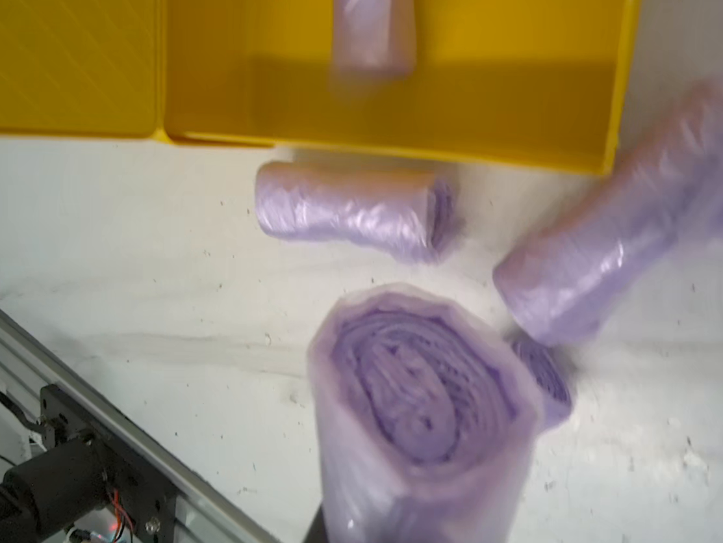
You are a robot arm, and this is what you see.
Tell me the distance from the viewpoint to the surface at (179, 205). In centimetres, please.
31.8 cm
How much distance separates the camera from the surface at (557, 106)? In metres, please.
0.172 m
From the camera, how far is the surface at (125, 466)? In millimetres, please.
400 mm
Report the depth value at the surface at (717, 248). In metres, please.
0.151 m
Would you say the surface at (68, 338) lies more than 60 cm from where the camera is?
nope
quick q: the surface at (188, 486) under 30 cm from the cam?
nope
